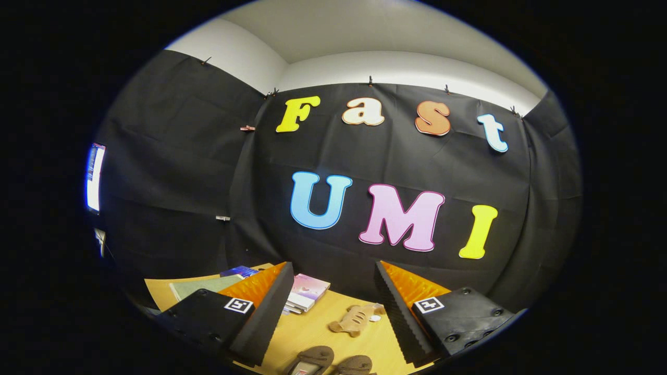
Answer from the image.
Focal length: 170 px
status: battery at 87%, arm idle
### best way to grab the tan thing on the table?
Gently, across its narrow middle

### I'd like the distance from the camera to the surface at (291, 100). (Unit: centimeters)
109.1

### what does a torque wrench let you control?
How tightly a bolt is turned

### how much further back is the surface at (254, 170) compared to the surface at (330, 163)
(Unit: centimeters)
21.3

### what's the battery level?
87%

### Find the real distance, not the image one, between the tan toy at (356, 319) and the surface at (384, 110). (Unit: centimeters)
109.2

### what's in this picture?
A fisheye view of an open gripper over a wooden table with a tan object, some books and a pair of dark shoes or slippers, facing a black cloth with colourful letters on it.

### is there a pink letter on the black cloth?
Yes, the M

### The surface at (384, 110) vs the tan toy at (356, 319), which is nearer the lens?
tan toy at (356, 319)

